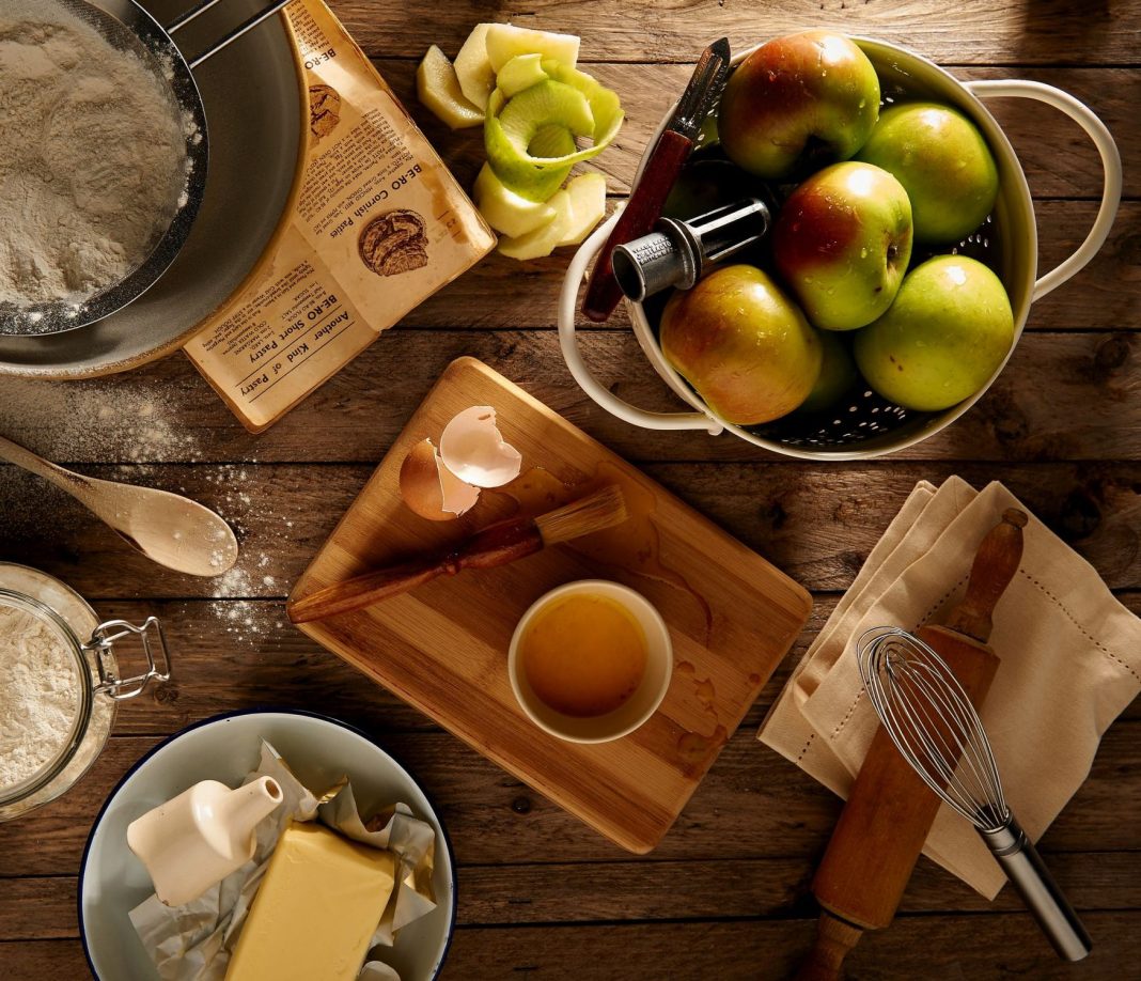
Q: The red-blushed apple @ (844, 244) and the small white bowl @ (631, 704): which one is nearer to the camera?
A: the red-blushed apple
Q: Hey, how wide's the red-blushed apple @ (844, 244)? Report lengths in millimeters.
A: 79 millimeters
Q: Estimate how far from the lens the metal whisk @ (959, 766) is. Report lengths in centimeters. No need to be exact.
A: 77 centimeters
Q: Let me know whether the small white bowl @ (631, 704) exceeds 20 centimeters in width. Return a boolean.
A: false
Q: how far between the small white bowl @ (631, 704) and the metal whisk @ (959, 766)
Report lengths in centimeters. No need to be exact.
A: 20 centimeters
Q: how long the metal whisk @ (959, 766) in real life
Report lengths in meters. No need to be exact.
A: 0.22 meters
